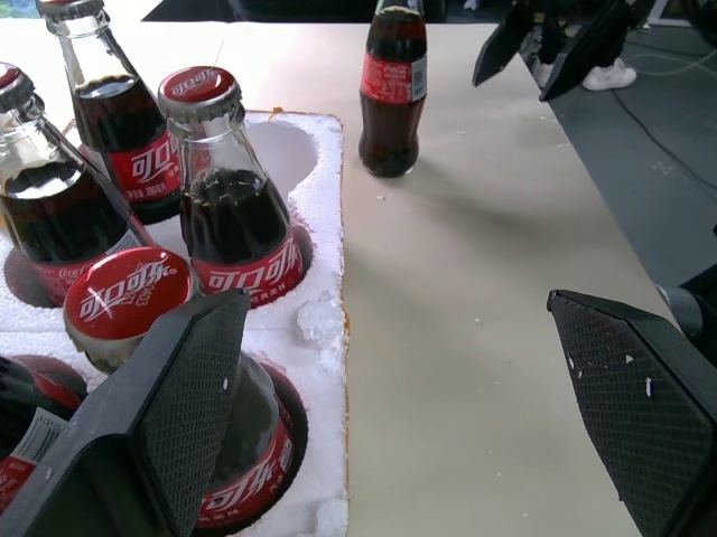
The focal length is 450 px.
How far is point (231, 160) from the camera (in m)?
0.160
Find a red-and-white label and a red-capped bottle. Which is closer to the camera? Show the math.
Red-and-white label: at (392, 83), depth ≈ 33.2 cm
Red-capped bottle: at (238, 232), depth ≈ 17.5 cm
Compare the depths: 17.5 < 33.2
Answer: red-capped bottle
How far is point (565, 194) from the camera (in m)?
0.389
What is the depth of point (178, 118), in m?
0.145
